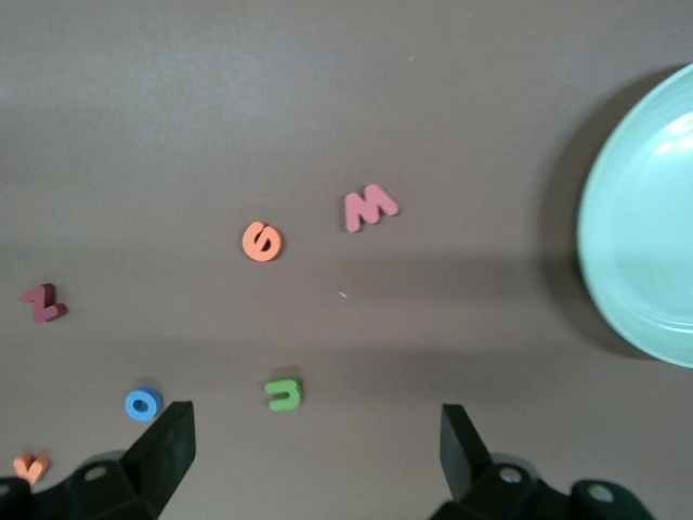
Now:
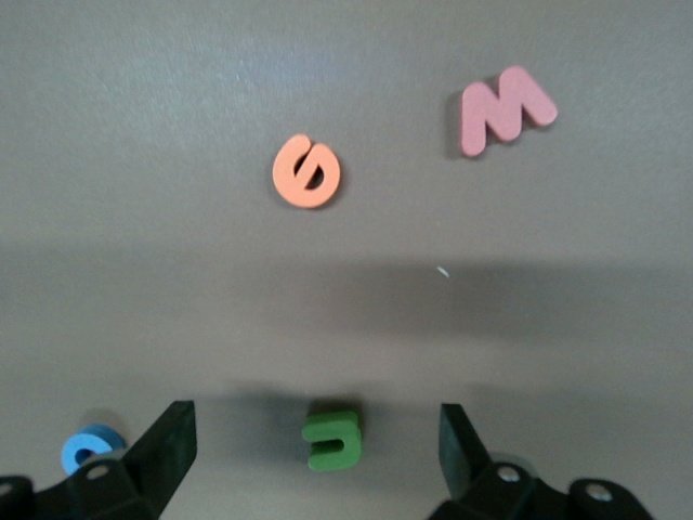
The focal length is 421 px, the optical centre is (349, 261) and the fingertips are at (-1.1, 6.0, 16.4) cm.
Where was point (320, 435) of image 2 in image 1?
[275, 389]
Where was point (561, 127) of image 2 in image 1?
[402, 214]
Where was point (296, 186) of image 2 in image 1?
[256, 249]
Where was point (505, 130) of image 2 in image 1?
[369, 218]
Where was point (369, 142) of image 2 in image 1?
[296, 223]
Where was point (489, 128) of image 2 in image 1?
[361, 217]
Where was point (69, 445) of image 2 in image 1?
[129, 398]
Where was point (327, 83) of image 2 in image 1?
[270, 191]
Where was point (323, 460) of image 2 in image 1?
[278, 404]
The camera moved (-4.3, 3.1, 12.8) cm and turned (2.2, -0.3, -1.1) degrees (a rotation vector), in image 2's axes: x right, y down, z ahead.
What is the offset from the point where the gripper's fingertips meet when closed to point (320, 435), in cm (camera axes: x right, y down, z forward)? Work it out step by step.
In image 1: (275, 389)
Lens distortion: small
Without the rotation = (275, 389) rotated by (-2.2, 0.3, 1.1) degrees = (274, 405)
Parallax in x = 274 - 320 = -46 px
Pixels from centre = 274 - 349 = -75 px
Depth = (focal length × move right - pixels from centre × move ahead) / parallax = (421 × (-4.3) - (-75) × 12.8) / (-46) = (-1810.3 - (-960)) / (-46) = -850.3 / (-46) = 18.5 cm
Right of the camera = (x - centre x) × depth / focal length = (320 - 349) × 18.5 / 421 = -1.3 cm
Down from the camera = (y - centre y) × depth / focal length = (435 - 261) × 18.5 / 421 = 7.6 cm
Offset = (right, down, depth) - fingertips = (-1.3, 7.6, 18.5) - (-1.1, 6.0, 16.4) = (-0.2, 1.6, 2.1) cm
Between the fingers? no
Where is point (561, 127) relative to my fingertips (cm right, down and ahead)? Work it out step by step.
In image 1: (402, 214)
Lens distortion: small
Without the rotation = (402, 214) rotated by (-2.2, 0.3, 1.1) degrees = (405, 231)
Parallax in x = 405 - 561 = -156 px
Pixels from centre = 405 - 349 = 56 px
Depth = (focal length × move right - pixels from centre × move ahead) / parallax = (421 × (-4.3) - 56 × 12.8) / (-156) = (-1810.3 - 716.8) / (-156) = -2527.1 / (-156) = 16.2 cm
Right of the camera = (x - centre x) × depth / focal length = (561 - 349) × 16.2 / 421 = 8.2 cm
Down from the camera = (y - centre y) × depth / focal length = (127 - 261) × 16.2 / 421 = -5.2 cm
Offset = (right, down, depth) - fingertips = (8.2, -5.2, 16.2) - (-1.1, 6.0, 16.4) = (9.3, -11.2, -0.2) cm
Between the fingers? no
